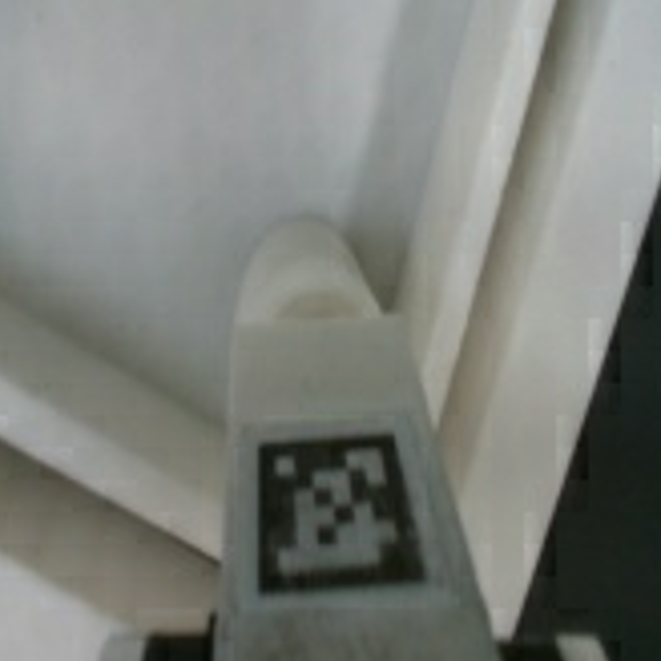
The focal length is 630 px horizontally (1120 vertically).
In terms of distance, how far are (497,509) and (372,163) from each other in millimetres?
51

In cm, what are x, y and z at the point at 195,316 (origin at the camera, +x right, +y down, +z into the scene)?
(-3.1, -0.2, 14.4)

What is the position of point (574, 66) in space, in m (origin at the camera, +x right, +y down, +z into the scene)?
(0.047, -0.028, 0.125)

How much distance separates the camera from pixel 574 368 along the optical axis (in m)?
0.133

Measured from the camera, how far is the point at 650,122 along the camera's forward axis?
0.419 ft

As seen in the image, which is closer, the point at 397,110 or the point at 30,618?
the point at 30,618

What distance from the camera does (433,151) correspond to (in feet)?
0.488

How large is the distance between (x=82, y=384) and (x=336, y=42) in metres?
0.069

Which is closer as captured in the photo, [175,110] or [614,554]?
[175,110]

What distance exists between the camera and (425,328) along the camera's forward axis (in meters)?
0.136

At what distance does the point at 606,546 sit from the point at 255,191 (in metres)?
0.109

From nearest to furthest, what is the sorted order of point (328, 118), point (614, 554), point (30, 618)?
1. point (30, 618)
2. point (328, 118)
3. point (614, 554)

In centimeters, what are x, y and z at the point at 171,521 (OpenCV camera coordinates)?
(-3.3, 2.2, 12.9)

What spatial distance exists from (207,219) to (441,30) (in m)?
0.058

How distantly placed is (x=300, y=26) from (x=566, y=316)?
6.6 cm

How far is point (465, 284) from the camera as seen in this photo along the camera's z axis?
0.433ft

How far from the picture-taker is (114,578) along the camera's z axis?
4.99 inches

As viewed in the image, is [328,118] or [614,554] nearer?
[328,118]

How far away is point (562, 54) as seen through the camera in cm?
12.7

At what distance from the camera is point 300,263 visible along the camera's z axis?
0.378 ft

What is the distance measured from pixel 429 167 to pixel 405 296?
0.70 inches

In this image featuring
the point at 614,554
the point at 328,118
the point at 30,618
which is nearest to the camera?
the point at 30,618

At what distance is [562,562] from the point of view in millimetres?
173
